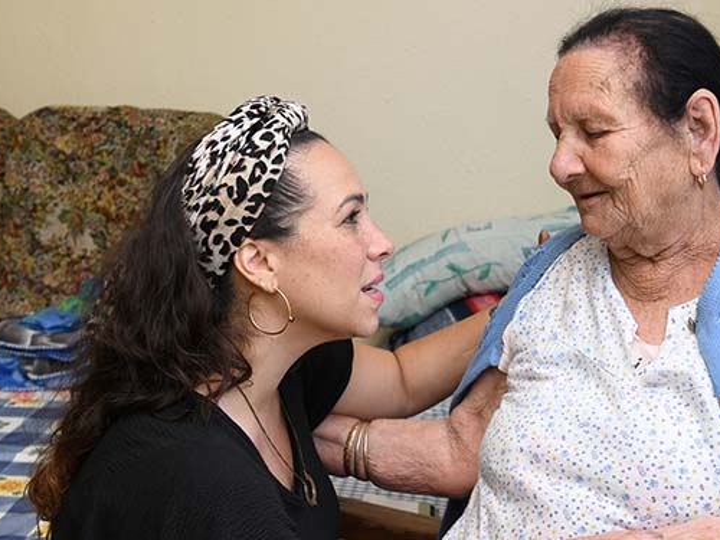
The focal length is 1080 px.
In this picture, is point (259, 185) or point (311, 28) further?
point (311, 28)

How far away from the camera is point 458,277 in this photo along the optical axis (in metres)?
2.93

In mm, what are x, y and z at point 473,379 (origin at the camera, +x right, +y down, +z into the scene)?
(176, 171, 1683)

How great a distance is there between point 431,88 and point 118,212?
1014mm

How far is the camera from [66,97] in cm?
365

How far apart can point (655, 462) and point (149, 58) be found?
261 cm

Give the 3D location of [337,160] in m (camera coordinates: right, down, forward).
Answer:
(-0.03, -0.15, 1.49)

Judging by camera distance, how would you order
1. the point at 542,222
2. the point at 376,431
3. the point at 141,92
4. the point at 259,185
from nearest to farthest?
the point at 259,185, the point at 376,431, the point at 542,222, the point at 141,92

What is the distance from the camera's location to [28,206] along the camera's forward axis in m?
3.36

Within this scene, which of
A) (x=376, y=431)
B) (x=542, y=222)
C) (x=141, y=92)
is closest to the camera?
(x=376, y=431)

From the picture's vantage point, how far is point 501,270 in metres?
2.90

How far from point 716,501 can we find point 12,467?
1588 millimetres

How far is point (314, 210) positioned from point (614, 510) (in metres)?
0.55

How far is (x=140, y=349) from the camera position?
55.4 inches

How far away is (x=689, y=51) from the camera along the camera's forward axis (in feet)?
4.62

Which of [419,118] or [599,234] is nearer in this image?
[599,234]

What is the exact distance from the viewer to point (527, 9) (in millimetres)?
3175

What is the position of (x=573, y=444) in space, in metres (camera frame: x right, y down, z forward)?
(0.28, 0.23, 1.42)

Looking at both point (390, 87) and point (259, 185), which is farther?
point (390, 87)

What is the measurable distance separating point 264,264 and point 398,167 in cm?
200

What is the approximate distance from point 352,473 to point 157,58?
7.01 feet

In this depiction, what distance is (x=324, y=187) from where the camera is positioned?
1.46 metres

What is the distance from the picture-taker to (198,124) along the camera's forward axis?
3305 millimetres
